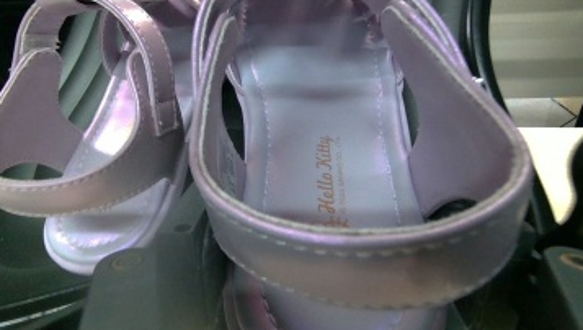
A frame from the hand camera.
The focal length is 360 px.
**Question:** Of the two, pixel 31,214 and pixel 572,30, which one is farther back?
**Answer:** pixel 572,30

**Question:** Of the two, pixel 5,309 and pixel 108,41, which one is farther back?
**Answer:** pixel 108,41

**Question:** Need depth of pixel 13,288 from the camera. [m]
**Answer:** 0.140 meters

